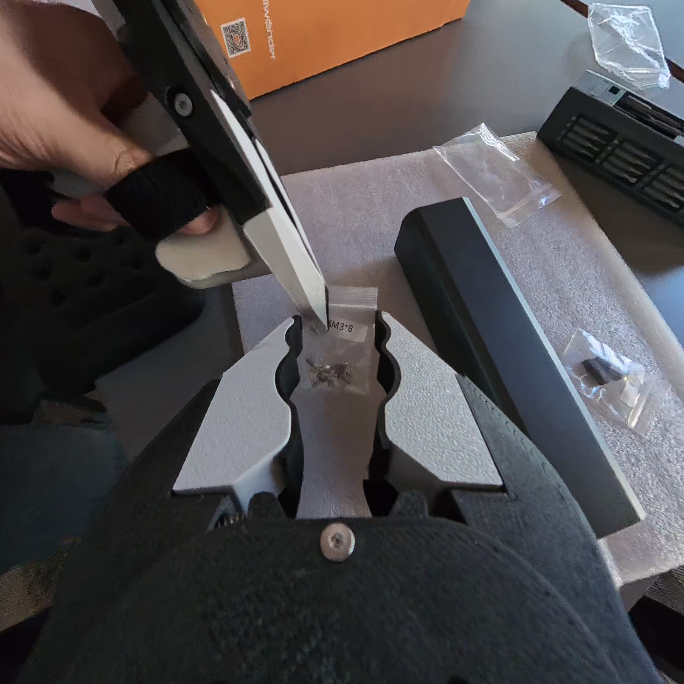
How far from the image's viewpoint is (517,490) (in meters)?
0.06

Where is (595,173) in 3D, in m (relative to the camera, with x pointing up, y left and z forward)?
(0.141, -0.213, 0.241)

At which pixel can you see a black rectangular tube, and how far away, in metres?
(518, 351), 0.143 metres

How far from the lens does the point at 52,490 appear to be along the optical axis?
0.912 feet

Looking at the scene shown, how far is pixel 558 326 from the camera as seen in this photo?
7.65 inches

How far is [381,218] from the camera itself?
22.0 cm

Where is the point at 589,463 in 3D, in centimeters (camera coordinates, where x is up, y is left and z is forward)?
(-5.4, -11.0, 12.7)

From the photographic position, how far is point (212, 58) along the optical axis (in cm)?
10.3

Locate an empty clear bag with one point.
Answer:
[496,174]

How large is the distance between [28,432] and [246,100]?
0.34 meters

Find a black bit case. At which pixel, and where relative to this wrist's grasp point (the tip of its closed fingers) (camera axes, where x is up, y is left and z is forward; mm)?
(621,148), offset (136, -217, 68)

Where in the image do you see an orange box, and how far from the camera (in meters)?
[333,37], 0.254 meters

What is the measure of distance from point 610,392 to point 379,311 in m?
0.16

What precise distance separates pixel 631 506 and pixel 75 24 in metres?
0.28

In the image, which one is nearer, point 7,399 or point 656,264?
point 656,264

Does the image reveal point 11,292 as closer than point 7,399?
Yes

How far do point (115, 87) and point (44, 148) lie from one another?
0.04 meters

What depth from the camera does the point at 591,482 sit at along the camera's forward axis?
0.410ft

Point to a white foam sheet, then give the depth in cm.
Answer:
[351, 207], 22.3 cm

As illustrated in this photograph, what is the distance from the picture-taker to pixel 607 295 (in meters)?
0.20

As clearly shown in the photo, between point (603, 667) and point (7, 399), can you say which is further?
point (7, 399)

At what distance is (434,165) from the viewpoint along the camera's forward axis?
0.778 ft
